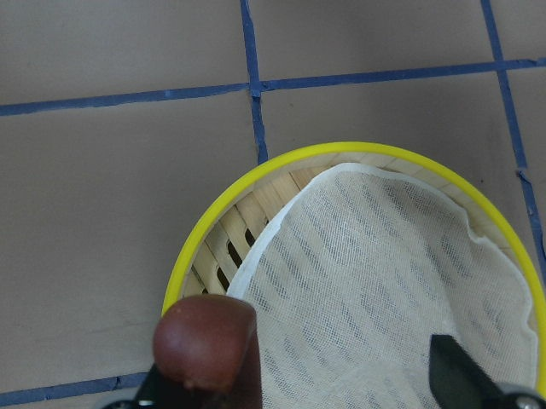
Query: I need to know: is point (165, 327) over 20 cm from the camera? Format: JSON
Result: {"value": false}
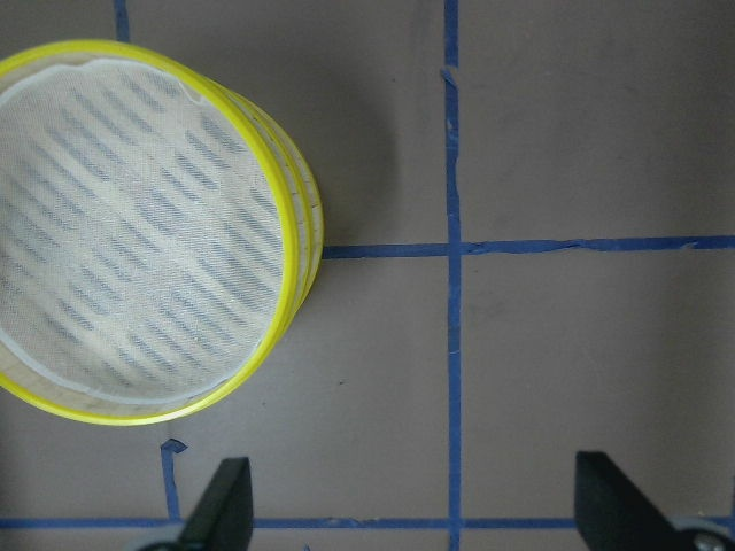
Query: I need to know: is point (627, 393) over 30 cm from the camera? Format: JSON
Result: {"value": true}
